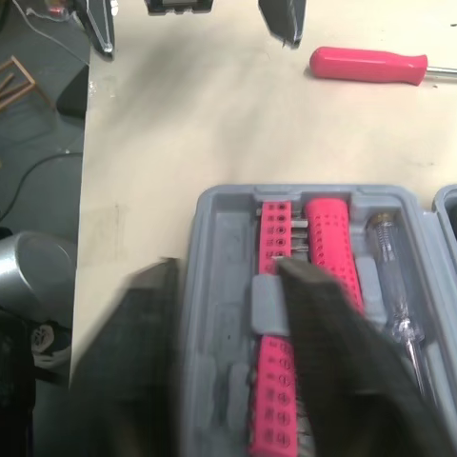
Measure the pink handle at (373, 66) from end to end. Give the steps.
Real size: about 8.5 cm
Endpoints: (309, 61), (425, 70)
Size in pixels = sqrt((425 - 309)^2 + (70 - 61)^2) = 116 px
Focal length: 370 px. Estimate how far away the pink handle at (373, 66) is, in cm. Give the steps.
Depth = focal length * real size / size in pixels = 370 * 8.5 / 116 = 27.1 cm
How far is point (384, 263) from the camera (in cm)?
18.5
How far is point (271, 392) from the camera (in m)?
0.141
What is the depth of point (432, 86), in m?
0.283
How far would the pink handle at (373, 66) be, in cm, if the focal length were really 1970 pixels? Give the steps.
Depth = focal length * real size / size in pixels = 1970 * 8.5 / 116 = 144.4 cm
